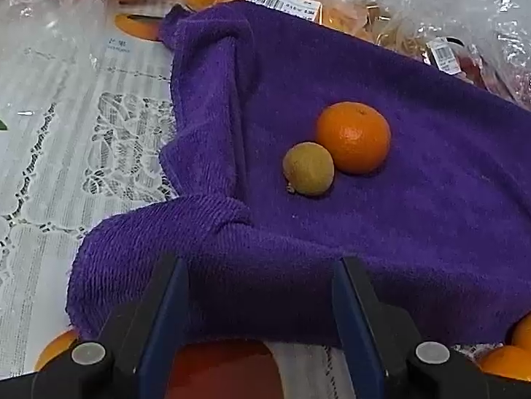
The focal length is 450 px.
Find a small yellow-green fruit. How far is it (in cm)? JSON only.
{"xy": [307, 167], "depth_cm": 20.7}
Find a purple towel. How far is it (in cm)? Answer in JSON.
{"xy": [413, 159], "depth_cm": 27.8}
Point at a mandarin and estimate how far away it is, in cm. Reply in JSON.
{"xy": [353, 137], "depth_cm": 22.9}
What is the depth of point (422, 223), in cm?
23.1
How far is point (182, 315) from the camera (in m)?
0.104
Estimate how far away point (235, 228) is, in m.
0.141
